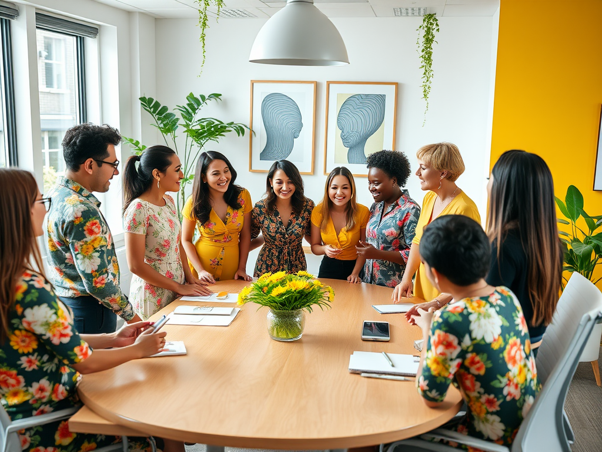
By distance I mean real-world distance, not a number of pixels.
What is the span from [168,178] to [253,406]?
153 cm

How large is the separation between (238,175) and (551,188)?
153 inches

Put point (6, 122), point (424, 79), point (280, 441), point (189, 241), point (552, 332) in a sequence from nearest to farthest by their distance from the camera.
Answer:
point (280, 441), point (552, 332), point (189, 241), point (6, 122), point (424, 79)

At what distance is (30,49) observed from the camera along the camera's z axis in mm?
3791

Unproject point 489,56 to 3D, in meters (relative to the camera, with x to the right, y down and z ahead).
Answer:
(1.70, -1.52, 4.70)

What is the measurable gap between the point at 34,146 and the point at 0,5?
0.98 metres

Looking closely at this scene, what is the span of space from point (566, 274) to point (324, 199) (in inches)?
89.2

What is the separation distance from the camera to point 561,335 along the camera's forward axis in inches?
75.2

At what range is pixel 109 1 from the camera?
4.46m

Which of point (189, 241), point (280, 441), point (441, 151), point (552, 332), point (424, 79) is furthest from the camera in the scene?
point (424, 79)

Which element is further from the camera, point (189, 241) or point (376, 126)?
point (376, 126)

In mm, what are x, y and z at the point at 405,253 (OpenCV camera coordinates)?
(616, 164, 3055)

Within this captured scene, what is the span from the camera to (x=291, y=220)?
330cm

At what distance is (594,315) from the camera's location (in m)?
1.48

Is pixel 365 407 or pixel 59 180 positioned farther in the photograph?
pixel 59 180

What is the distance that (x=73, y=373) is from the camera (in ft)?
5.37

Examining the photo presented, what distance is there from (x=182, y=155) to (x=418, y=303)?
3546 mm

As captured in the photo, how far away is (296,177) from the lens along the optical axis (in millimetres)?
3240

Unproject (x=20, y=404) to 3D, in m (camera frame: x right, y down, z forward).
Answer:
(-0.84, 0.53, 1.55)

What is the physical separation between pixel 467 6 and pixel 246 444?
4069 mm

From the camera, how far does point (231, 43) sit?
16.9ft

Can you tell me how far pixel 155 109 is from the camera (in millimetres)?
4930

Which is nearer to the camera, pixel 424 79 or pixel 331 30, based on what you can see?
pixel 331 30
